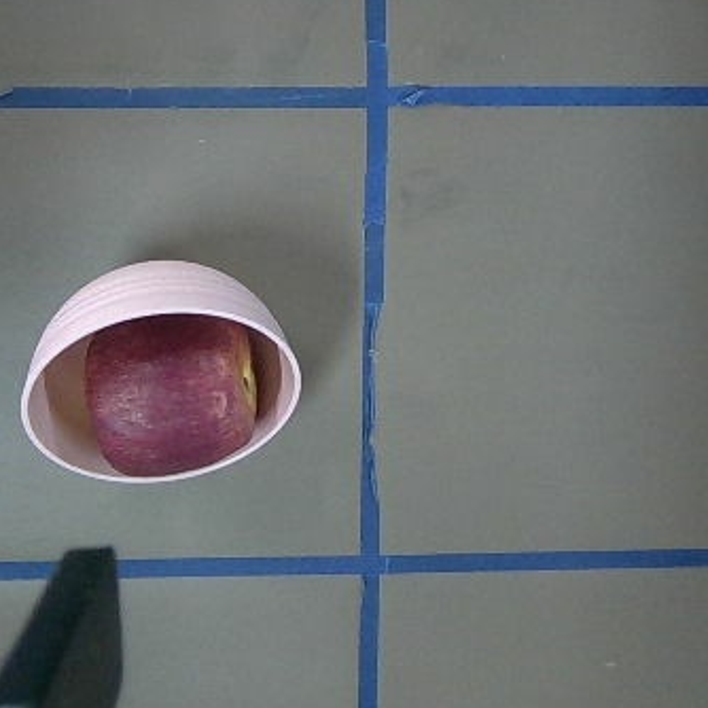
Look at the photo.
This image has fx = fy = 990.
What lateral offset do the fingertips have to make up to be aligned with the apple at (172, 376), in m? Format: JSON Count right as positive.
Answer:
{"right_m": -0.085}
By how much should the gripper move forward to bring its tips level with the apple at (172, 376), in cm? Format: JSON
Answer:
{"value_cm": 25.4}
